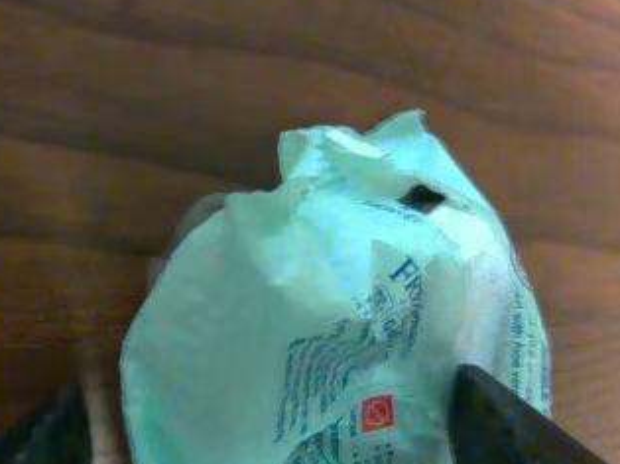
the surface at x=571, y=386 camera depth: 17.8 cm.
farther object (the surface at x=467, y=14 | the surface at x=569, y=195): The surface at x=569, y=195.
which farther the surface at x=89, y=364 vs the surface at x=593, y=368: The surface at x=593, y=368.
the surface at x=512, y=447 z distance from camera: 7.4 cm.
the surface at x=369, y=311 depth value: 8.3 cm.
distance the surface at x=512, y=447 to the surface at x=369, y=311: 2.2 cm.
